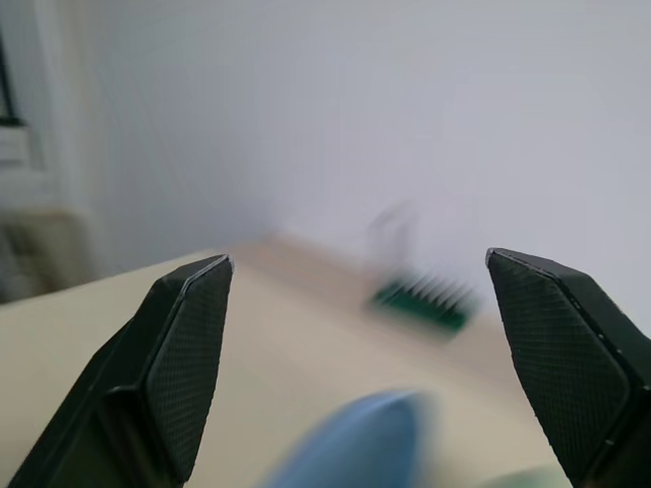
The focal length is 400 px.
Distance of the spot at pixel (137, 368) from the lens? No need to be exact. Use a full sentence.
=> The spot at pixel (137, 368) sits 2 in from the camera.
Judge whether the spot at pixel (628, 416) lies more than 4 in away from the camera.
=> nope
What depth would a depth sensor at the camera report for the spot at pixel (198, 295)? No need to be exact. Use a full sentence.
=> The distance between the lens and the spot at pixel (198, 295) is 3 in.
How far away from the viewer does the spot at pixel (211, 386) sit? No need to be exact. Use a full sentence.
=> The distance between the lens and the spot at pixel (211, 386) is 3 in.
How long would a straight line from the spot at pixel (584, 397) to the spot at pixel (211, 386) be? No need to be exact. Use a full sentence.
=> The direct distance between the spot at pixel (584, 397) and the spot at pixel (211, 386) works out to 3 in.
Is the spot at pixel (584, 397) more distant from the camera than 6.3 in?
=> nope
